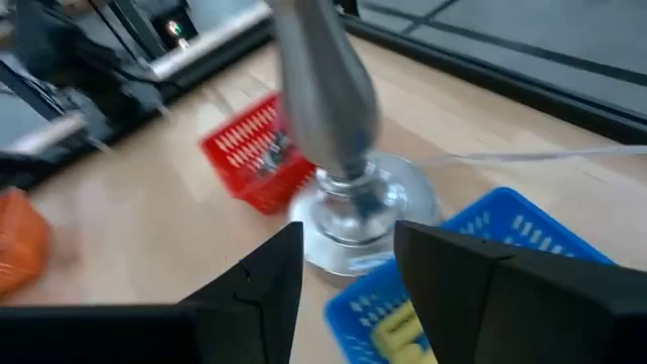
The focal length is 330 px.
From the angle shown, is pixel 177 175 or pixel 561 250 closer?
pixel 561 250

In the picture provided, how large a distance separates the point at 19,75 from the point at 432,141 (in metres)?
1.870

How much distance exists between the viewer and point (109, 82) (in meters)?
0.481

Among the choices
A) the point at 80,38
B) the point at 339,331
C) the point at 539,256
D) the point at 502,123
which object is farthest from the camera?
the point at 80,38

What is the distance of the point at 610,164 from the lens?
27.6 centimetres

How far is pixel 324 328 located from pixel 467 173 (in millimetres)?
190

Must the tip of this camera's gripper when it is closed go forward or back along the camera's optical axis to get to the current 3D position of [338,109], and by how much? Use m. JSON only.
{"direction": "forward", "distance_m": 0.069}

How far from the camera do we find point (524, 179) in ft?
0.951

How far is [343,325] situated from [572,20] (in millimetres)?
2171

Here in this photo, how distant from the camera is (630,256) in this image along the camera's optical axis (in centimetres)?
23.1

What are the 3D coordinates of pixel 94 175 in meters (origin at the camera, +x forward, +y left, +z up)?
(0.478, 0.333, 0.009)

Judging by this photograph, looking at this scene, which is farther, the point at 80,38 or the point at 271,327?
the point at 80,38

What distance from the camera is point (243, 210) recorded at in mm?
358

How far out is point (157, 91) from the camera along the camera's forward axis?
542mm

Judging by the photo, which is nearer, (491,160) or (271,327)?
(271,327)

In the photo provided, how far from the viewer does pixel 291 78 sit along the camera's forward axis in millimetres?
171

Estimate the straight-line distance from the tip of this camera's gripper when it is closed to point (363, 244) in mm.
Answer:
147

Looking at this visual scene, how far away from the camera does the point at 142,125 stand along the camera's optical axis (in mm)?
526

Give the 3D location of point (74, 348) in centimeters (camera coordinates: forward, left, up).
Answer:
(3.6, 2.7, -1.8)

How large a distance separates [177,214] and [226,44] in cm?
35.2

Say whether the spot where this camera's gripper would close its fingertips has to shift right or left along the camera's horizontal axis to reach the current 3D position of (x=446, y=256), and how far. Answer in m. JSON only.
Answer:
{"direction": "right", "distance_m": 0.018}

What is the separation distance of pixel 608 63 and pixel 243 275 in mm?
1969

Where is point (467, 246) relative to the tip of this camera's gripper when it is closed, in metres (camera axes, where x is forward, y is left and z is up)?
(-0.036, -0.022, 0.004)

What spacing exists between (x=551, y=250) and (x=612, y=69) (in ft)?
5.710

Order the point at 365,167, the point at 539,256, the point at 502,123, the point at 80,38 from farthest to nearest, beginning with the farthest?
the point at 80,38 > the point at 502,123 > the point at 365,167 > the point at 539,256

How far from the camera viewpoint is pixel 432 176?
319mm

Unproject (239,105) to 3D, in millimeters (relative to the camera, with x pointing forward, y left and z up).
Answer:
(487, 123, 112)
